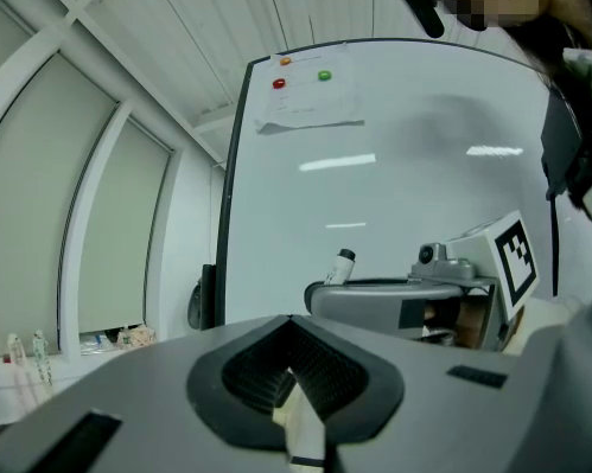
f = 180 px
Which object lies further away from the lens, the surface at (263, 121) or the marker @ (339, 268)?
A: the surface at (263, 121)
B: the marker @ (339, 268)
A
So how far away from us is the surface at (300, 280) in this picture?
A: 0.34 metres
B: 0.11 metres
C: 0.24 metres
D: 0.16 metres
C
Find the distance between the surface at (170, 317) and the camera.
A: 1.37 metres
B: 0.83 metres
A
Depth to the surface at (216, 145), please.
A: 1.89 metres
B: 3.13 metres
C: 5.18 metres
A
